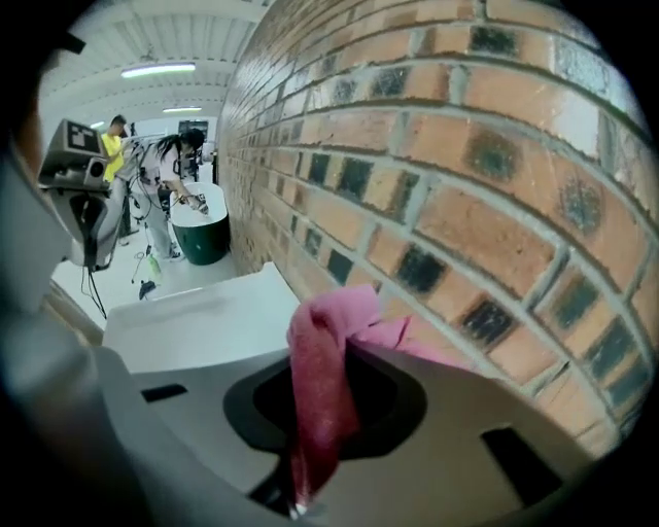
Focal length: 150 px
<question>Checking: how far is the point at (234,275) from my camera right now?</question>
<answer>137.0 centimetres</answer>
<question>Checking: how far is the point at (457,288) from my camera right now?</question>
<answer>11.2 centimetres</answer>
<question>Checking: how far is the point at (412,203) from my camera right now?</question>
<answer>13.0 centimetres</answer>
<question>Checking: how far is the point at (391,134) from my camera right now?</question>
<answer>12.5 centimetres</answer>
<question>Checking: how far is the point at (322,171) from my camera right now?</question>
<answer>21.4 centimetres</answer>
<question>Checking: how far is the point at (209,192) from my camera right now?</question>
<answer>160.7 centimetres</answer>
